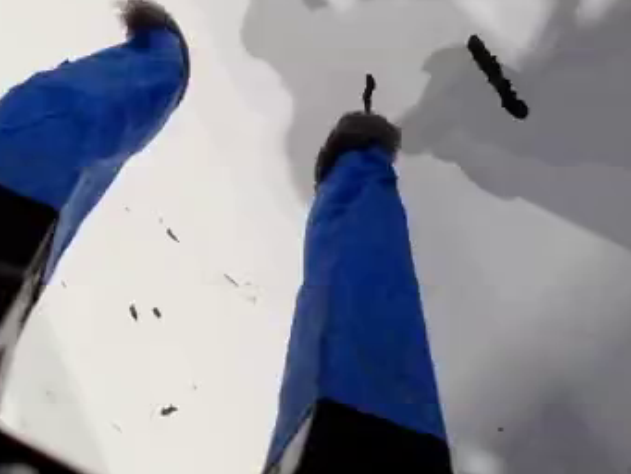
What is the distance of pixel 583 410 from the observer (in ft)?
0.551

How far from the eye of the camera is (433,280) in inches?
7.12

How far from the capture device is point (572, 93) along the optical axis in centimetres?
14.8

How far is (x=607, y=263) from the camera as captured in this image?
15.4 cm

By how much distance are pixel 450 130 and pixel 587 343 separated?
0.046 metres

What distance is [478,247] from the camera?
17.1 centimetres

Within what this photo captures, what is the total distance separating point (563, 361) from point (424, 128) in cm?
5.0

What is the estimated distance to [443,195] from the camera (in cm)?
17.2

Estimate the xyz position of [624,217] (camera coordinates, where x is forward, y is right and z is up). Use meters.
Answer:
(0.150, 0.051, 0.003)

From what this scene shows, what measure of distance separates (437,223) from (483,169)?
1.6 centimetres

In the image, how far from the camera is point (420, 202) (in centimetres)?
17.6

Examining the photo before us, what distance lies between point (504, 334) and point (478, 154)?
36 millimetres

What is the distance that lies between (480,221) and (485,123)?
0.062 feet

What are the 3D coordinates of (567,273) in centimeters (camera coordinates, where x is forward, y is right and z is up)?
(16.0, 4.4, -0.6)

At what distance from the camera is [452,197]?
17.1cm

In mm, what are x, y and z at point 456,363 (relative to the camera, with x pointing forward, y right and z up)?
(185, 29, -26)

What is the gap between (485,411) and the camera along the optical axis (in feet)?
0.603
